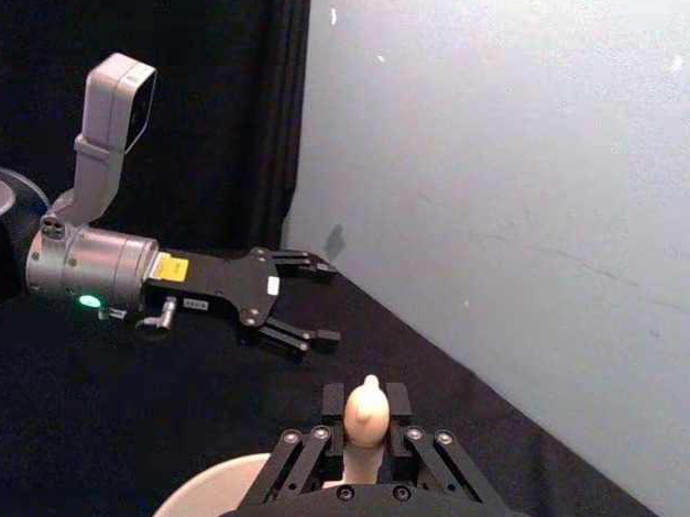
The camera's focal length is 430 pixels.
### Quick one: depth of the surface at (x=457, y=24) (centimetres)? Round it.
Estimated at 55cm.

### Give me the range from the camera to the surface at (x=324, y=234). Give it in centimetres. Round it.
Around 86cm.

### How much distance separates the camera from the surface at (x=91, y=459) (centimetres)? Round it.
It's about 32cm away.

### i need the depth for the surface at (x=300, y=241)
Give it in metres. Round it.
That's 0.95m.

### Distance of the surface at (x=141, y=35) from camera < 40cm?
No.

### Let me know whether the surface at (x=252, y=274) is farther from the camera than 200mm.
Yes.

